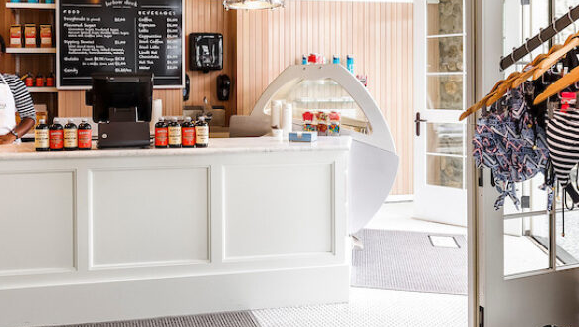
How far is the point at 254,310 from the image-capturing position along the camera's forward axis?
3.57 m

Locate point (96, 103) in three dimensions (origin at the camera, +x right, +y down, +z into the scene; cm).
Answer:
(-121, -37, 365)

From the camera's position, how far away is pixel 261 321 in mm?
3428

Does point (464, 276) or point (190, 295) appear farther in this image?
point (464, 276)

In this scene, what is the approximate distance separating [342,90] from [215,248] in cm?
186

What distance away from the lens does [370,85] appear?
21.2ft

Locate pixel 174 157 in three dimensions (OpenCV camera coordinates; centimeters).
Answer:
(-65, -3, 334)

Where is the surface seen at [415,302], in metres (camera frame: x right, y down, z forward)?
(0.71, 0.80, 3.86)

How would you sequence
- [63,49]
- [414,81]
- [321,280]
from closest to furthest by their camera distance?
[321,280] → [63,49] → [414,81]

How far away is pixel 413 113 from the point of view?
658 centimetres

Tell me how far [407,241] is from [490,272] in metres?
2.17

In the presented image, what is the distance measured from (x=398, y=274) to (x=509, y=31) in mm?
1931

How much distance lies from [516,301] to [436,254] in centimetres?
171

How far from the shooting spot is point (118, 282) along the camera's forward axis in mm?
3298

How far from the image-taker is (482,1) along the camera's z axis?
2.91 m

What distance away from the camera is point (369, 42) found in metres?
6.43

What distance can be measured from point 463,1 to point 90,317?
14.1 ft

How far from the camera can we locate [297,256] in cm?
366

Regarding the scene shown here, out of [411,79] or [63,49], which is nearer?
[63,49]

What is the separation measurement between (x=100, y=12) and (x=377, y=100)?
117 inches

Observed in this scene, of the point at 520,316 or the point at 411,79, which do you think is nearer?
the point at 520,316

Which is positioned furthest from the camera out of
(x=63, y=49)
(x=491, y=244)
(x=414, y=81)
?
(x=414, y=81)

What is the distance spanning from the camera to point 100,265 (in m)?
3.27
